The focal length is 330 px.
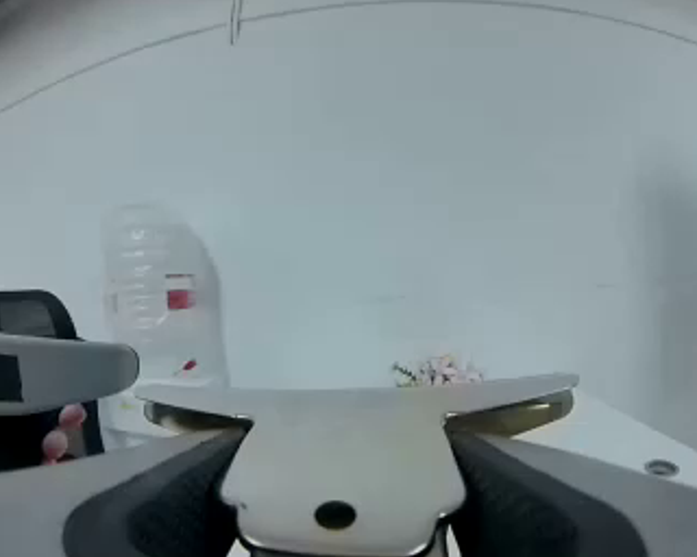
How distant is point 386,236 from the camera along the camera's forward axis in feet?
3.299

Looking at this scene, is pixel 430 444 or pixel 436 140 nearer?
pixel 430 444

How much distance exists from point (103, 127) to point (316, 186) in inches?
38.17

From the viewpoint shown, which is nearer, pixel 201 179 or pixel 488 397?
pixel 488 397

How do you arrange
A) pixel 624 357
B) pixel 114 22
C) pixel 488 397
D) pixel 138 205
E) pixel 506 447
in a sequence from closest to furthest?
pixel 506 447
pixel 488 397
pixel 138 205
pixel 624 357
pixel 114 22

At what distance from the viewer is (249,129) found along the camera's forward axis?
1.044m

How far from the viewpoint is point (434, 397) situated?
0.399 ft

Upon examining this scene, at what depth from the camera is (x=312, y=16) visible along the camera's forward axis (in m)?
1.031

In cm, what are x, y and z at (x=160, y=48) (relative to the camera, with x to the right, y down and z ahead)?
(-77.8, -94.6, 107.7)

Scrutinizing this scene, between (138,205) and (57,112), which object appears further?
(57,112)

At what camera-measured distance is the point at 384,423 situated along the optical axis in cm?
11.1

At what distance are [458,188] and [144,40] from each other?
142.1cm

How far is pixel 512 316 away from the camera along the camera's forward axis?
3.181ft

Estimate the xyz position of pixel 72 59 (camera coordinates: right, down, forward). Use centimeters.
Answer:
(-131.6, -103.9, 111.0)

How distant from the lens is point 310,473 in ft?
0.303

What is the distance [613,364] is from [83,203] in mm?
2072

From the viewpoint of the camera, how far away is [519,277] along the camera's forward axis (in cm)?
97.0

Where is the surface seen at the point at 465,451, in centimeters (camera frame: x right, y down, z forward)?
(3.7, 5.5, 9.5)

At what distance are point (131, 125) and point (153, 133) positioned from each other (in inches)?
5.08

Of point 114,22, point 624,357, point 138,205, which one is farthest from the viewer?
point 114,22

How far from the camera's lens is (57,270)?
1107 millimetres

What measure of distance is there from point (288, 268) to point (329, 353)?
29.7cm

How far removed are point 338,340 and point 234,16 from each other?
1.293 metres
